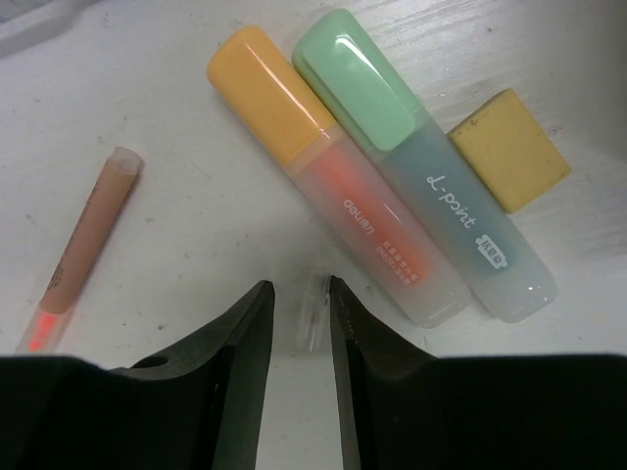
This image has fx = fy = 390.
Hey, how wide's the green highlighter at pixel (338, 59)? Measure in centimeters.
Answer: 2.2 centimetres
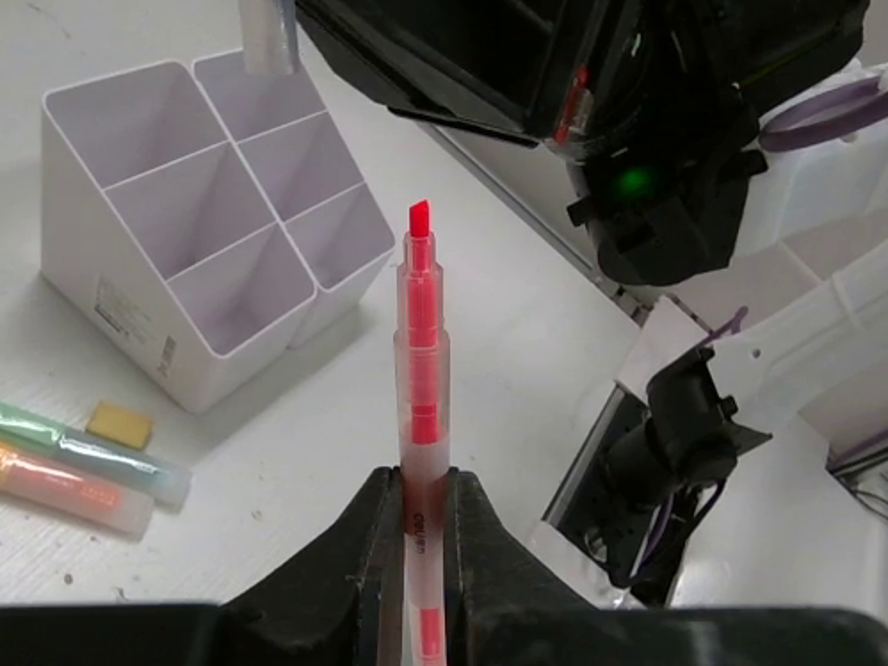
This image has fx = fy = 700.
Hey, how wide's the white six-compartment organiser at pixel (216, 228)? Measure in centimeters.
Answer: 21.6 centimetres
